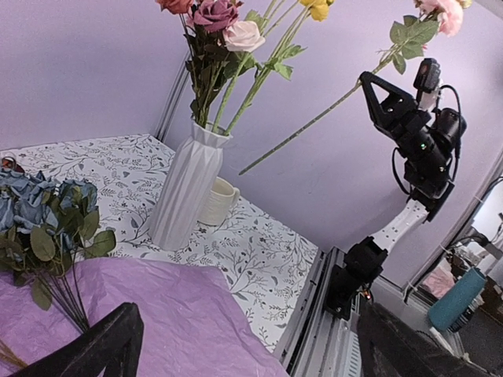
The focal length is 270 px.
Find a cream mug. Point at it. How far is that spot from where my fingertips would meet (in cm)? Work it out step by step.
Where the fingertips would meet: at (250, 320), depth ≈ 9.4 cm
Cream mug: at (216, 201), depth ≈ 58.4 cm
Forward = object depth − fingertip depth = 58.4 − 9.4 = 49.0 cm
Right of the fingertips ≈ -7.2 cm
Down from the fingertips ≈ -1.6 cm
Distance = √(forward² + right² + down²) = √(49.0² + (-7.2)² + (-1.6)²) = 49.6 cm
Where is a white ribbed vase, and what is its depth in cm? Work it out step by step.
Pixel: (182, 196)
Edges: (165, 180), (207, 197)
Size in pixels = √((207 − 165)² + (197 − 180)²) = 45 px
Physical size ≈ 7.5 cm
Distance = focal length × physical size / size in pixels = 270 × 7.5 / 45 = 45.0 cm
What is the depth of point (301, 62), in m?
0.72
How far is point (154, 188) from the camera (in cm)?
63.5
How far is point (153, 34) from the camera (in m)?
0.67
